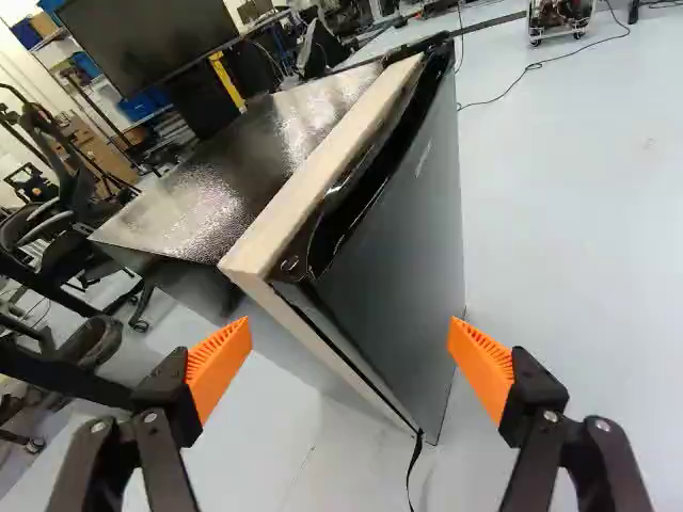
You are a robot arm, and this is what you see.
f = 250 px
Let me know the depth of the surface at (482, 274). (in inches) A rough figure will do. 40
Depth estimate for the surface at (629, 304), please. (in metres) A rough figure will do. 0.77
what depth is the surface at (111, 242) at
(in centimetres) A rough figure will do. 30
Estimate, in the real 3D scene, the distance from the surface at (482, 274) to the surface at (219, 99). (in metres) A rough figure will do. 3.89
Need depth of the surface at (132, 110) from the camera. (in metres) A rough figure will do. 3.47
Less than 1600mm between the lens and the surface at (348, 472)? yes
